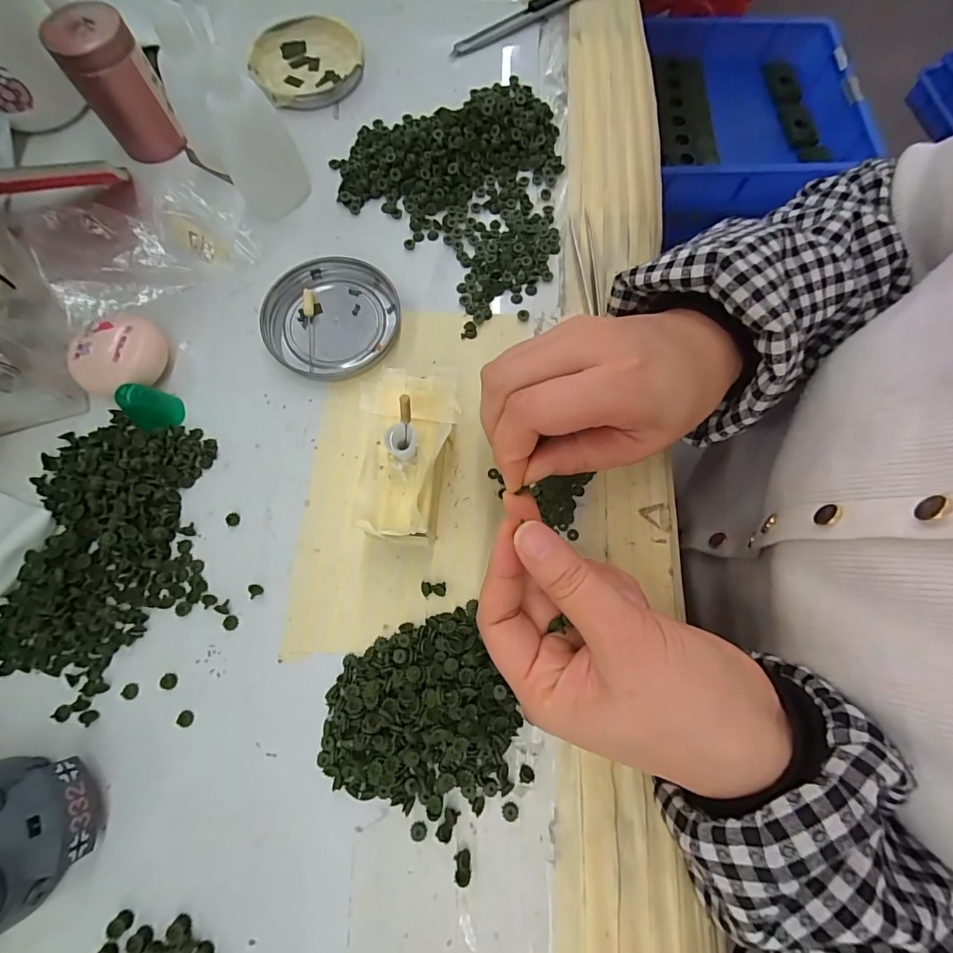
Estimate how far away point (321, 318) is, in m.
0.265
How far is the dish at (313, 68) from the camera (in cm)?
32.6
